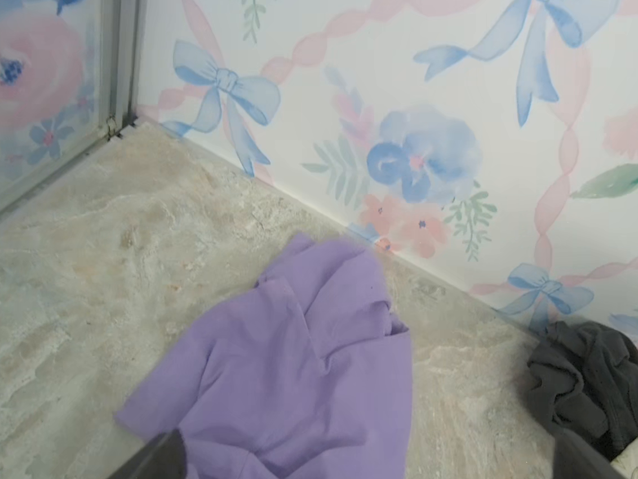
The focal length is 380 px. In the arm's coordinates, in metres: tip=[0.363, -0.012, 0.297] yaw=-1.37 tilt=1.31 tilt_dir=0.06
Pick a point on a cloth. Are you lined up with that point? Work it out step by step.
Cloth: pixel (301, 403)
Where the gripper would land if lowered straight down: below the picture
Offset right in the picture ≈ 0.070 m
Offset up in the picture ≈ 0.127 m
Picture right, in the arm's axes = (cos(yaw), sin(yaw)) = (cos(-1.37), sin(-1.37)) = (0.199, -0.980)
Picture up, in the arm's axes = (-sin(yaw), cos(yaw)) = (0.980, 0.199)
Move = offset right × picture right + offset up × picture up = 0.070 × (0.199, -0.980) + 0.127 × (0.980, 0.199) = (0.138, -0.043) m
Target = tip + move = (0.363, -0.012) + (0.138, -0.043) = (0.501, -0.055) m
Length of the move = √(0.138² + (-0.043)²) = 0.145 m
Lined up (within 0.02 m)? 0.145 ≥ 0.02, so no
